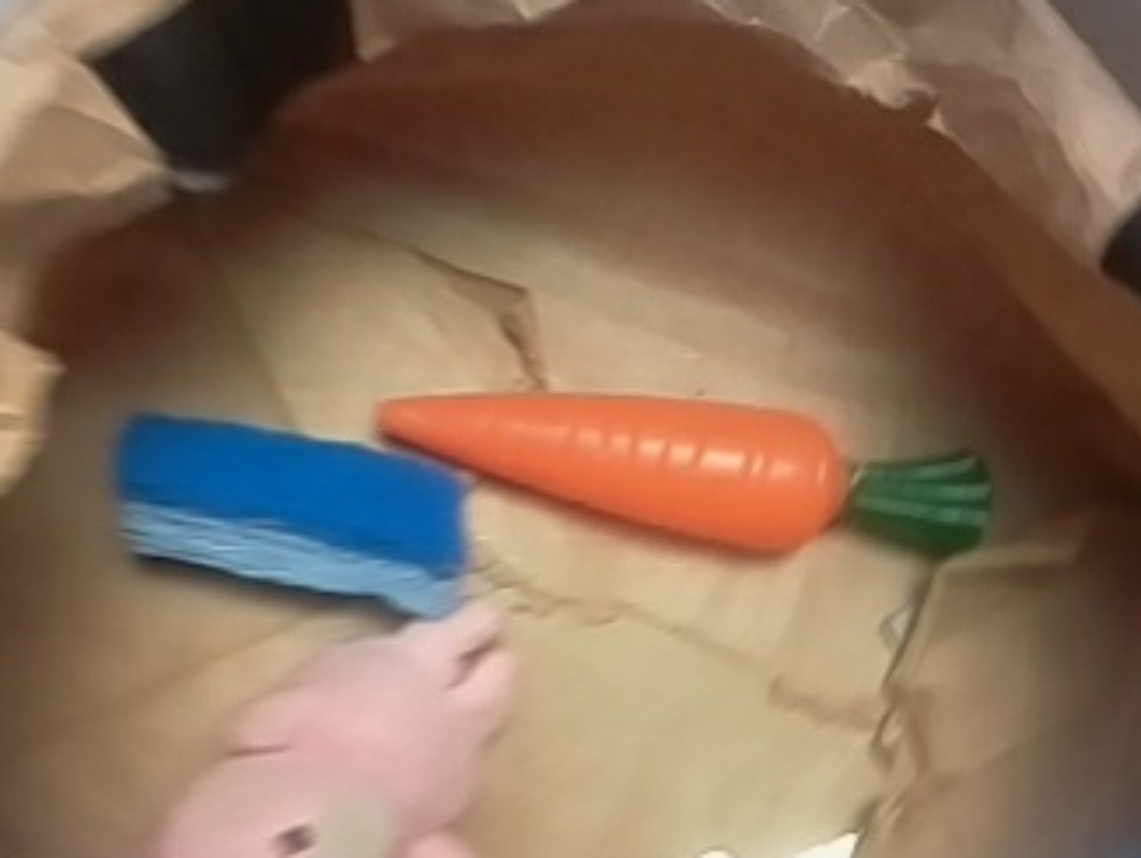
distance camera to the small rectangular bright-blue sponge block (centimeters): 22
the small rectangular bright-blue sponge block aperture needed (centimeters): 3
